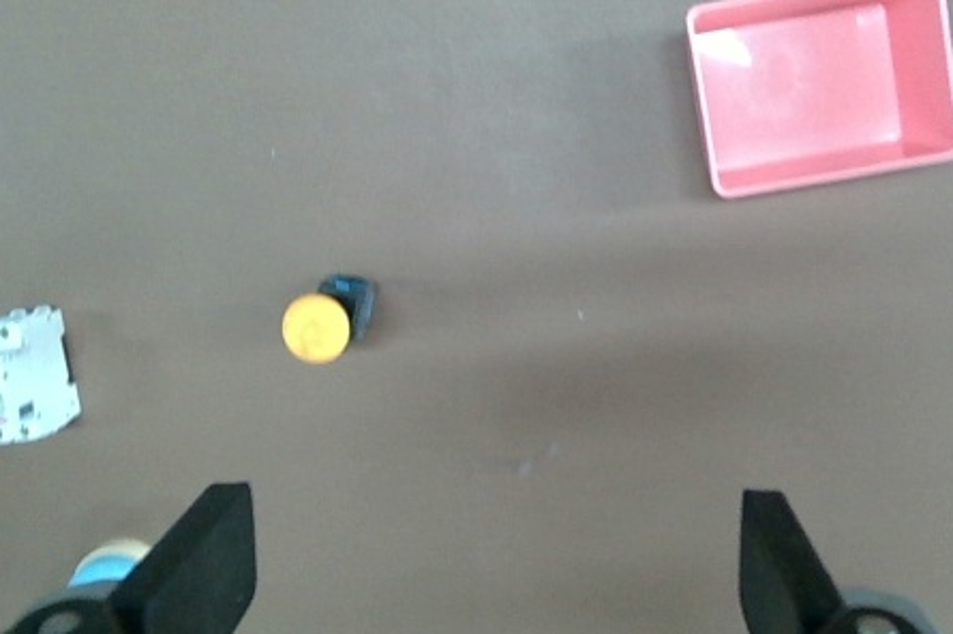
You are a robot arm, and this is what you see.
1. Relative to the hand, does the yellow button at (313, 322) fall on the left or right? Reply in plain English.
To grasp the yellow button at (313, 322), the jaws have to slide left.
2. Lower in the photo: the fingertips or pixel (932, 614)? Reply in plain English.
In the photo, pixel (932, 614) appears lower than the fingertips.
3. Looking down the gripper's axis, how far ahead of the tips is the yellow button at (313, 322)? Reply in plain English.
Moving straight along its axis, the tool tip reaches the level of the yellow button at (313, 322) after 29 cm.
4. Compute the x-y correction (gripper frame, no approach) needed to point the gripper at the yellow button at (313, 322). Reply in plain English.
The sideways and vertical offset from the gripper's axis to the yellow button at (313, 322) is 12 cm left and 4 cm down.
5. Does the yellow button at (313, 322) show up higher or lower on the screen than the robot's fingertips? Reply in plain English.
In the picture, the yellow button at (313, 322) appears higher than the robot's fingertips.
